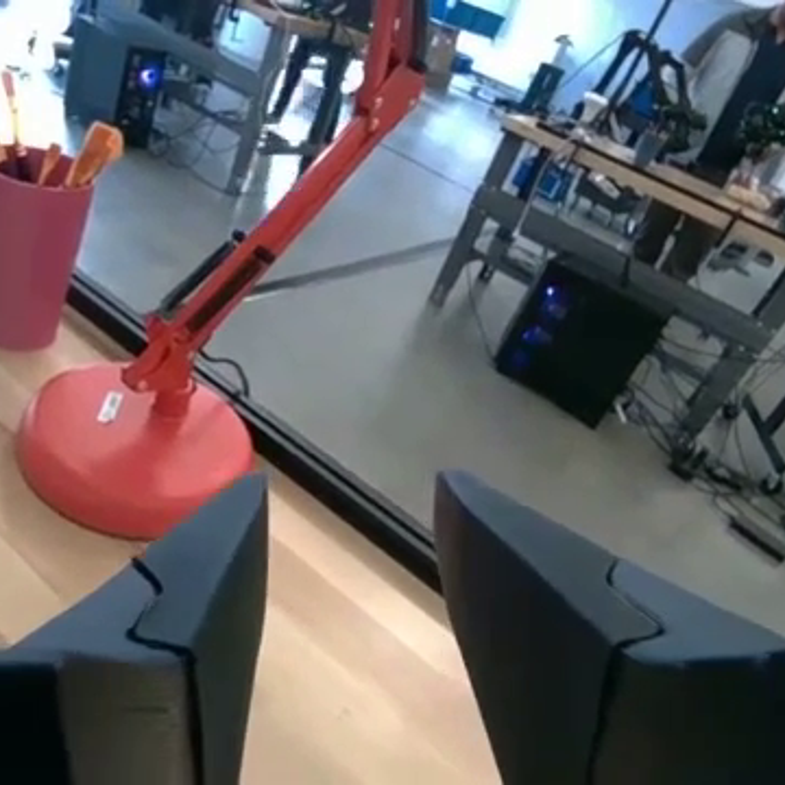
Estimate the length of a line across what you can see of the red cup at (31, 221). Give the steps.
Real span ~ 14.3 cm
Edge pixels: (19, 350), (38, 148)
Span in the image = sqrt((38 - 19)**2 + (350 - 148)**2) = 203 px
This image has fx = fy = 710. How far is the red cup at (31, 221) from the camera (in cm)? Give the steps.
Distance = focal length * real span / span in the image = 710 * 14.3 / 203 = 50.0 cm
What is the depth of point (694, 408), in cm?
269.0
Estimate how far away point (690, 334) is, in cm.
286.6
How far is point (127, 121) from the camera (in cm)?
343.4
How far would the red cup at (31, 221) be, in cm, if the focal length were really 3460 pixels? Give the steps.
Distance = focal length * real span / span in the image = 3460 * 14.3 / 203 = 243.7 cm
